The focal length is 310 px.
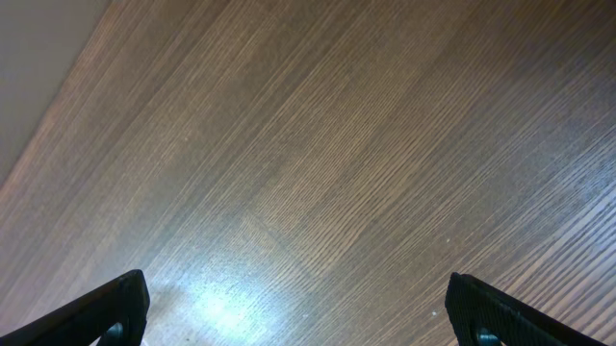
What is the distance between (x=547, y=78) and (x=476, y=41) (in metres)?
0.064

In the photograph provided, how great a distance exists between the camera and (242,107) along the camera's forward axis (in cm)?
32.4

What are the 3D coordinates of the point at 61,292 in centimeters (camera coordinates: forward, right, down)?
(38.8, -30.6, 15.2)

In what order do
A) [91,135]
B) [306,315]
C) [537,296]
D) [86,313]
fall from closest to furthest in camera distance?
[86,313] → [537,296] → [306,315] → [91,135]

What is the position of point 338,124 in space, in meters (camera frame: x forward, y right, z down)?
(0.299, 0.032, -0.045)

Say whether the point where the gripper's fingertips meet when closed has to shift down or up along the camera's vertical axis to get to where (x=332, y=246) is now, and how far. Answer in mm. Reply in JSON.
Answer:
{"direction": "down", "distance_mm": 37}

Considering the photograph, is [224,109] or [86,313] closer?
[86,313]

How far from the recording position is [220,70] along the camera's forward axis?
0.329m

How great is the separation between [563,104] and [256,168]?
0.274m

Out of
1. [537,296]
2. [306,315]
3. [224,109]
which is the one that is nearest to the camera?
[537,296]

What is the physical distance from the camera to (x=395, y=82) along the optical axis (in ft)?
0.936

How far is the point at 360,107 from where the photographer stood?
29.3 cm

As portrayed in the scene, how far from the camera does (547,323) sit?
0.063 m

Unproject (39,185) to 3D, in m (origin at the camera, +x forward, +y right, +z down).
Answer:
(0.395, -0.339, 0.017)

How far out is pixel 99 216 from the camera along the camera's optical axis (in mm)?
372

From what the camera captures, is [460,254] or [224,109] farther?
[224,109]

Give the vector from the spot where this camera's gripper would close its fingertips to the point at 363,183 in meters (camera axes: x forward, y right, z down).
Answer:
(0.199, 0.055, -0.024)

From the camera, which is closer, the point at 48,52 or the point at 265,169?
the point at 265,169

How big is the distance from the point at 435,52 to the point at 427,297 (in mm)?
220

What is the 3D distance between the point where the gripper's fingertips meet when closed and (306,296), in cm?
23.1

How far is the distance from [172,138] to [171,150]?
0.013m

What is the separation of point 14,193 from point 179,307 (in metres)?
0.278

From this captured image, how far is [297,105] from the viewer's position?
30.8 cm

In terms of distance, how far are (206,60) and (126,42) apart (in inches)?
4.30

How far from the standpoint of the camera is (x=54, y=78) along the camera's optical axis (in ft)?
1.203

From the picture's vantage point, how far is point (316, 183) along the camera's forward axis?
0.305 m

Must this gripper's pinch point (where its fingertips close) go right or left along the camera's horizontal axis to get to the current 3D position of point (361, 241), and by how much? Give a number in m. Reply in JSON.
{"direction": "right", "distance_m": 0.053}
